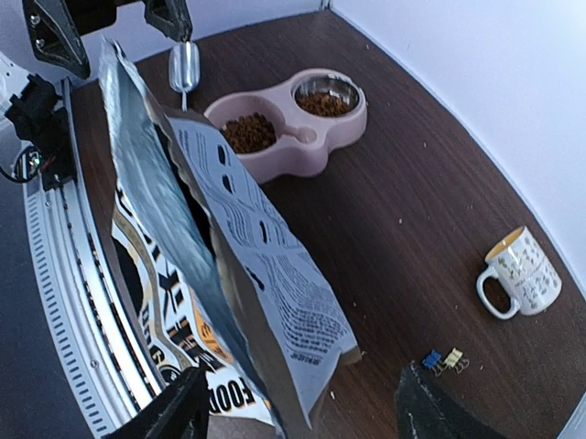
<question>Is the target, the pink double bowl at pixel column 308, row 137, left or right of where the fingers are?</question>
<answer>right</answer>
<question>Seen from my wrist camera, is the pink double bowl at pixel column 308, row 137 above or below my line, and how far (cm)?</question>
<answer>up: 1.3</answer>
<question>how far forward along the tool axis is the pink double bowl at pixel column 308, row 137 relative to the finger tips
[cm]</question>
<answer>40.8</answer>
